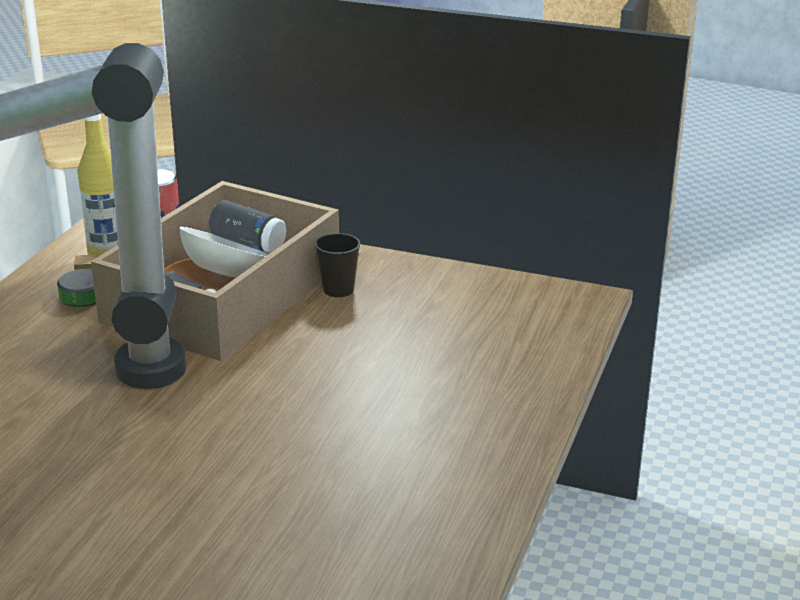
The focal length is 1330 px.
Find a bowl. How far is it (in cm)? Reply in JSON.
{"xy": [219, 253], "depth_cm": 226.1}
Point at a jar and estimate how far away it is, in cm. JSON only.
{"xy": [247, 226], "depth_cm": 234.4}
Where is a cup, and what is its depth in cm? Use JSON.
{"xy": [338, 263], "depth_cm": 234.7}
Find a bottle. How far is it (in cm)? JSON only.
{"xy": [97, 190], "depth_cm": 240.6}
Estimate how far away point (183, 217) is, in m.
2.44
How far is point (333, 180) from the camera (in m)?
2.91
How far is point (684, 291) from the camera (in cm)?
389.1
